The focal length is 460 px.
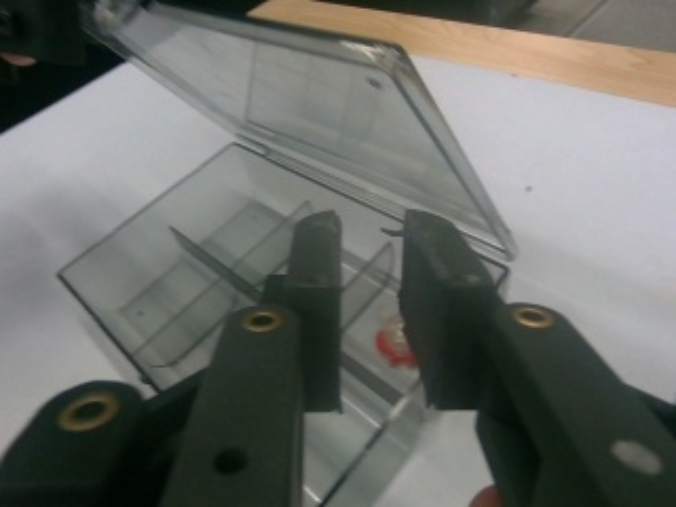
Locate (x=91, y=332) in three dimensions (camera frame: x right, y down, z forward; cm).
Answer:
(-14.2, 4.6, 26.2)

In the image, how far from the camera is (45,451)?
5.5 cm

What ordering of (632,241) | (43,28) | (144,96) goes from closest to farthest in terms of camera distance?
(43,28) → (632,241) → (144,96)

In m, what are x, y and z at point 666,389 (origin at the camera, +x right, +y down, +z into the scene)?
(0.129, 0.053, 0.179)

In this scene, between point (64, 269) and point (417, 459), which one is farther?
point (64, 269)

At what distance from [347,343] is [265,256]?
0.256ft

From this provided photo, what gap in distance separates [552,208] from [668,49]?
1.60 meters

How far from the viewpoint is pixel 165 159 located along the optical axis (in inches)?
14.41

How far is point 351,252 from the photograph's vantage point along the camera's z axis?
0.26 metres

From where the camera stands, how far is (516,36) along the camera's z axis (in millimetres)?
414

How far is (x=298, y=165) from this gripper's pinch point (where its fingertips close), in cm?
14.4

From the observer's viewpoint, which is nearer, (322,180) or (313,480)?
(313,480)

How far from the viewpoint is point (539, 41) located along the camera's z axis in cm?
40.1

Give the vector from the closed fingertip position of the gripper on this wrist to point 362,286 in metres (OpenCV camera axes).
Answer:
(0.004, 0.008, 0.127)

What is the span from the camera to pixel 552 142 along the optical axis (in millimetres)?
284

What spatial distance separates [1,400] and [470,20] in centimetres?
153.8

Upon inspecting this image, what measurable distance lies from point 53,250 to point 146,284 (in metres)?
0.10

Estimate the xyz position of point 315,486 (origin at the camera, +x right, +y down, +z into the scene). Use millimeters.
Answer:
(-9, 93, 181)

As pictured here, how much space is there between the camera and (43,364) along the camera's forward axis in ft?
0.83

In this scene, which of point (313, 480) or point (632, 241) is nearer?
point (313, 480)

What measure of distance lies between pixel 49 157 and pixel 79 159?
0.122 ft

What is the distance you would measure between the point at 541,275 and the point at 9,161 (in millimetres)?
459

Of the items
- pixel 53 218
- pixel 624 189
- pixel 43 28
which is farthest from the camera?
pixel 53 218

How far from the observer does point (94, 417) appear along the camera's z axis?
61 millimetres

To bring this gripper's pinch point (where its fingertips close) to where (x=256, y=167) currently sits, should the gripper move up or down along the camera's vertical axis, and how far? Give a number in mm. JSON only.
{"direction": "up", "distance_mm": 60}

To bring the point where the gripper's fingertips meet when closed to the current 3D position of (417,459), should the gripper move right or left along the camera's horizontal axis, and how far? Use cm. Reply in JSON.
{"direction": "right", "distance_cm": 2.3}

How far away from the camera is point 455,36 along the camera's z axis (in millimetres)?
435
